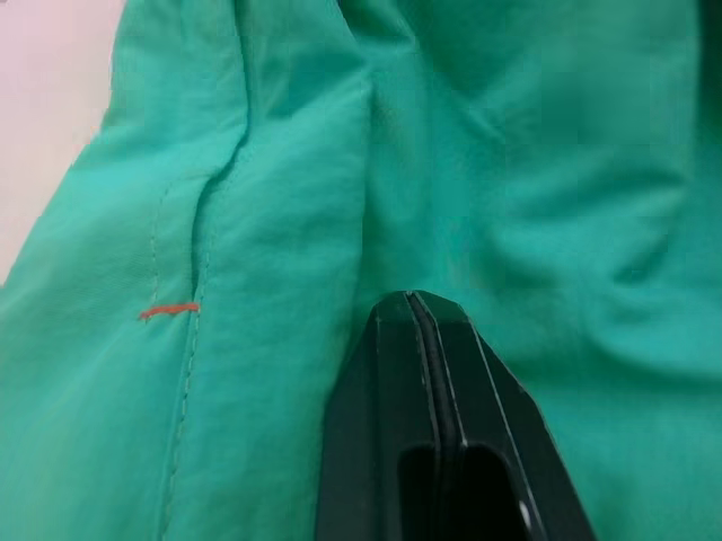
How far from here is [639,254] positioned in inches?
3.44

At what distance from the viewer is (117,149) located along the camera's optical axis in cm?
11.1

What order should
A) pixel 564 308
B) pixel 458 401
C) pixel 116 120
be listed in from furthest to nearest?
pixel 116 120 → pixel 564 308 → pixel 458 401

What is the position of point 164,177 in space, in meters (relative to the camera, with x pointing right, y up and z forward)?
(-0.044, 0.021, 0.100)

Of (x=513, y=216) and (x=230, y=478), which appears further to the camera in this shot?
(x=513, y=216)

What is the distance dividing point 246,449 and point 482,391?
37 mm

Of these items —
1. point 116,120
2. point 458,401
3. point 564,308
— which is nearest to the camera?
point 458,401

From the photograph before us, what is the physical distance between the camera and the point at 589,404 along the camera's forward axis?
0.081m

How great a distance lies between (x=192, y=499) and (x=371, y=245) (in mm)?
56

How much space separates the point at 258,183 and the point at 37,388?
5.9 centimetres

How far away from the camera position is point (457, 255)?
0.096 meters

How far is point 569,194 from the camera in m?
0.092

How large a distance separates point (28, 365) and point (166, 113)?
6.7 centimetres

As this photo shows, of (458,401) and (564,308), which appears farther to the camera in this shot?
(564,308)

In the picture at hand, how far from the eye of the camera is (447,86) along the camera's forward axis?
4.09 inches

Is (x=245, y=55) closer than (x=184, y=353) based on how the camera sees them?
No

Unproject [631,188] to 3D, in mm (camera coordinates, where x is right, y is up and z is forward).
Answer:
(56, 17, 90)

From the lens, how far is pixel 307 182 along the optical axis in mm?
89

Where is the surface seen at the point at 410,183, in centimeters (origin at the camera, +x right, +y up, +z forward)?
(1.1, 1.9, 9.7)

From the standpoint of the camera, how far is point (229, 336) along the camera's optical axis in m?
0.077

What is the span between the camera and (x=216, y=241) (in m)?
0.084

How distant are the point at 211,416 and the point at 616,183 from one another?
0.294ft

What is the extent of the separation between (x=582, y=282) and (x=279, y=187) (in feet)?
0.203
